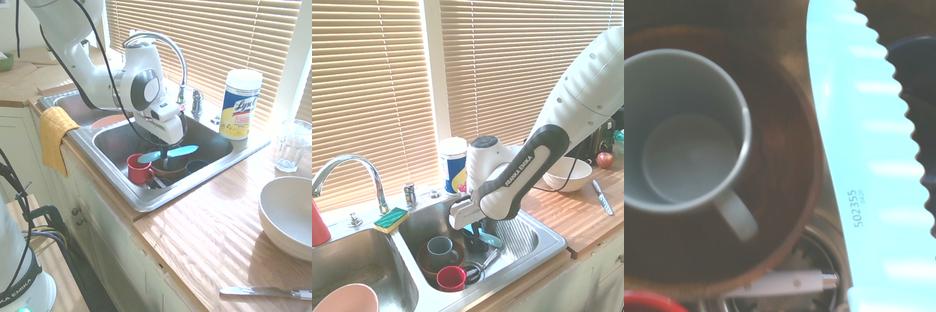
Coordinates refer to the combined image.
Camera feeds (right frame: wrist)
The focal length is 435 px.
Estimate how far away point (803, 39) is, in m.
0.348
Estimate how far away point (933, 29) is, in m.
0.346
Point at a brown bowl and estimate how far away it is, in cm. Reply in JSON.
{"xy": [783, 172], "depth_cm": 32.6}
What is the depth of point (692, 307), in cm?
31.5
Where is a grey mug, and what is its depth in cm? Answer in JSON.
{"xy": [668, 134], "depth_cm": 32.7}
